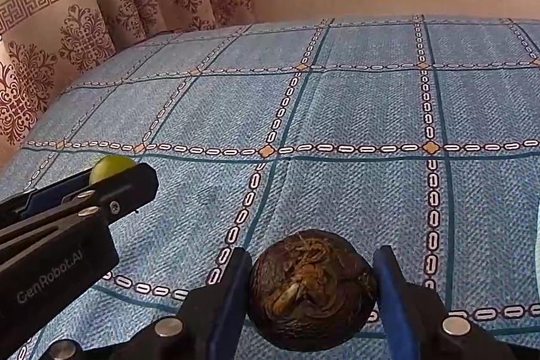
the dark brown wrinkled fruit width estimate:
4 centimeters
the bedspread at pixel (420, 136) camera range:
27 centimeters
